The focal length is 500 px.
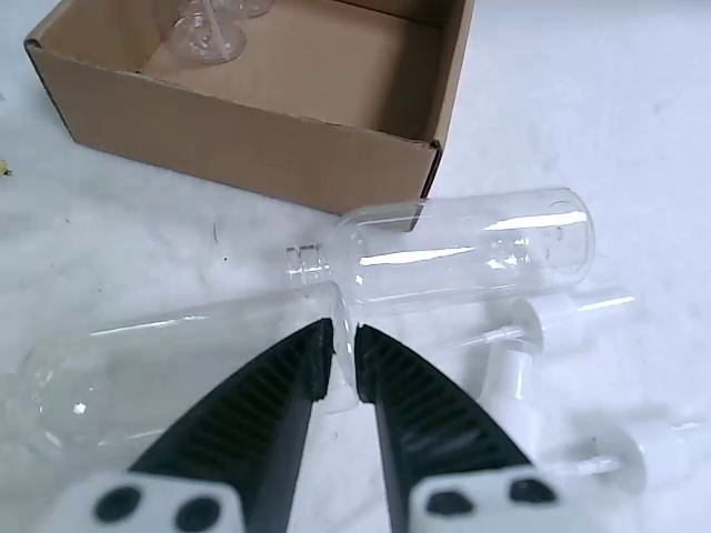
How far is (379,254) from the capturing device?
202 millimetres

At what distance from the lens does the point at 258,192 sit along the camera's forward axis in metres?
0.213

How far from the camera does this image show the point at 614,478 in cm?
17.1

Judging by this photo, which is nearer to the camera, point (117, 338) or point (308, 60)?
point (117, 338)

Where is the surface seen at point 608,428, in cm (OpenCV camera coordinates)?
(8.5, 5.7, 17.6)

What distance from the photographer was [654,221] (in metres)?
0.240

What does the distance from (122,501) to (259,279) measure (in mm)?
125

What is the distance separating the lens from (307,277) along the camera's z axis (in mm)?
175

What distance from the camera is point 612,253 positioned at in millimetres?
227

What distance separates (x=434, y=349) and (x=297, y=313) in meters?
0.054

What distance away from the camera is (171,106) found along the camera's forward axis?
0.179m

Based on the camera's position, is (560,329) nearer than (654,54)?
Yes

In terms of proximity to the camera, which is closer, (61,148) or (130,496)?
(130,496)

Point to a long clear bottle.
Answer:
[144,368]

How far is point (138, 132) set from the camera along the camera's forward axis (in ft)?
0.646

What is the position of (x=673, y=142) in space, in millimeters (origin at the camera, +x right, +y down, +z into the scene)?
(166, -67, 272)

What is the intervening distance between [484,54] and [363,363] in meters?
0.229

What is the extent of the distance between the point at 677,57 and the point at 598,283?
7.69 inches
